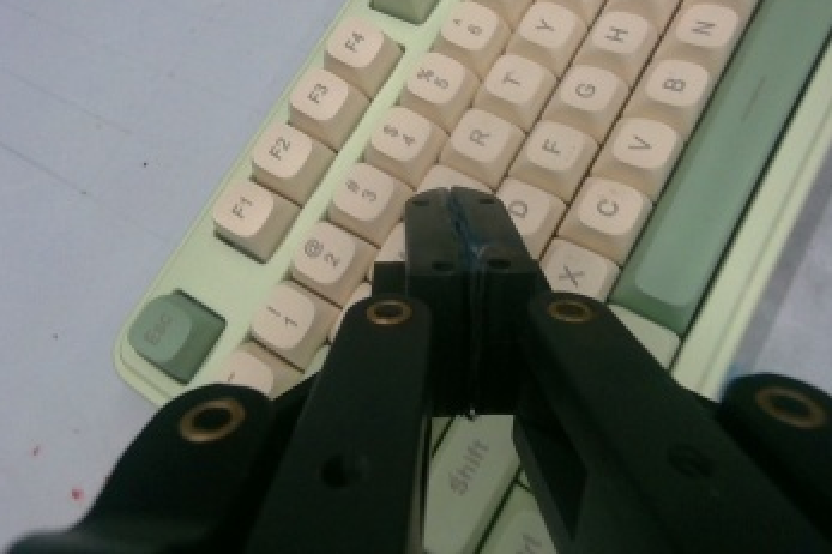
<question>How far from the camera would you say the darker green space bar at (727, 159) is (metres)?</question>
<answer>0.123 m</answer>
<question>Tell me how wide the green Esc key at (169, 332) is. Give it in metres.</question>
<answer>0.019 m</answer>
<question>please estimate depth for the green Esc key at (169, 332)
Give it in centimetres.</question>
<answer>13.2 cm</answer>
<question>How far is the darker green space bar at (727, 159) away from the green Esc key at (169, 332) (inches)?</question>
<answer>5.6 in</answer>
